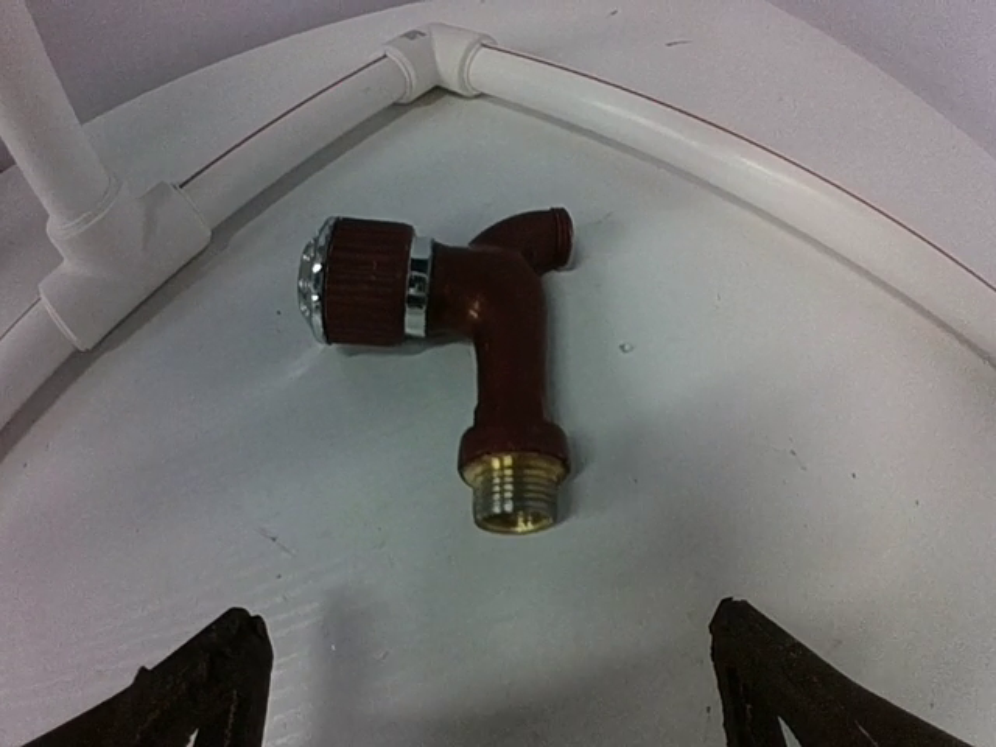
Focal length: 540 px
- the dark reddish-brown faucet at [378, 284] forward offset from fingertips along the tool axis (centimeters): 8
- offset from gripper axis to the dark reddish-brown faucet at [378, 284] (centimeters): 3 left and 5 up
